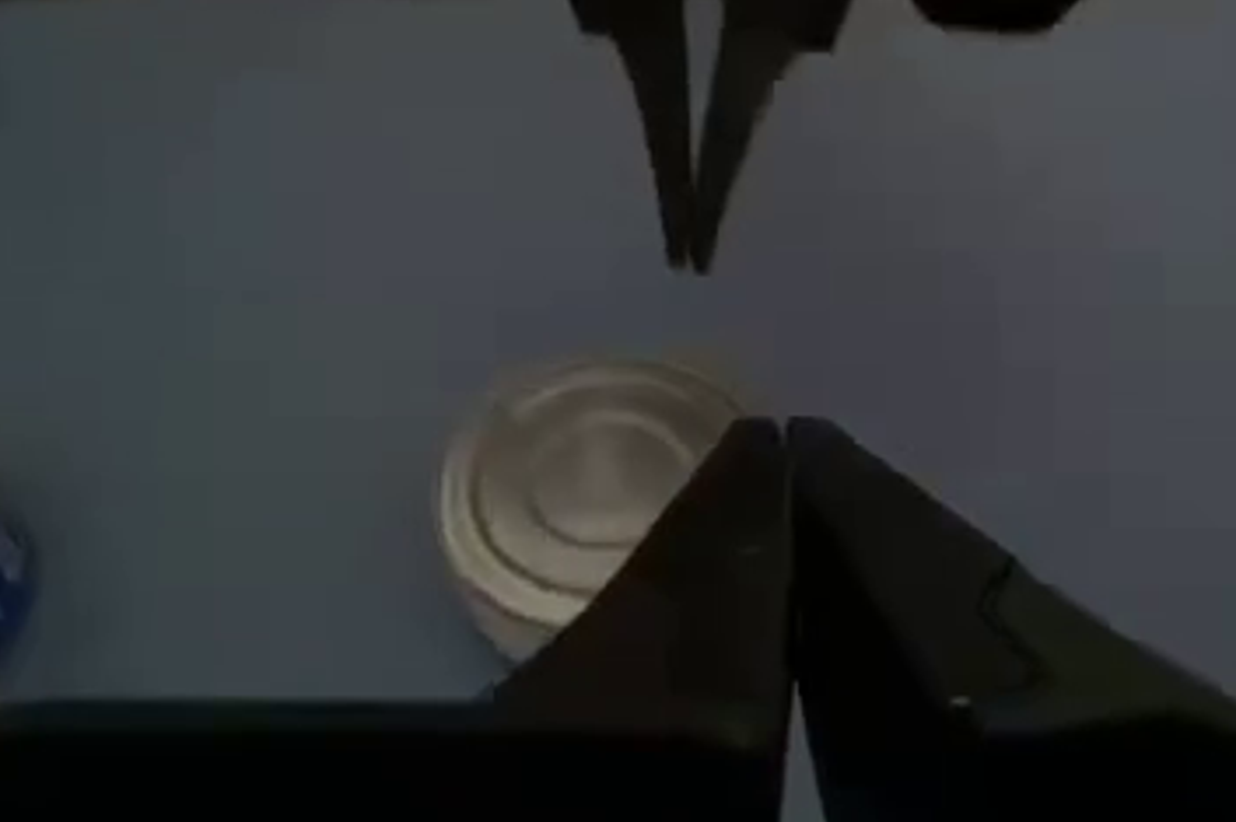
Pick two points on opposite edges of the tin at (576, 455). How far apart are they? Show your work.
Physical span ~ 7.5 cm
Edges: (463, 589), (653, 365)
Apparent span = sqrt((653 - 463)**2 + (589 - 365)**2) = 294 px
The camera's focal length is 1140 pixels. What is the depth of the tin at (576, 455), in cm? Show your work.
Depth = focal length * physical span / apparent span = 1140 * 7.5 / 294 = 29.1 cm
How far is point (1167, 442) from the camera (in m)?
0.318
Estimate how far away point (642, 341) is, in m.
0.354
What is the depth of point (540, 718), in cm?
3.5
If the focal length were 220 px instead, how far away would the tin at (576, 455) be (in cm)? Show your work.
Depth = focal length * physical span / apparent span = 220 * 7.5 / 294 = 5.6 cm
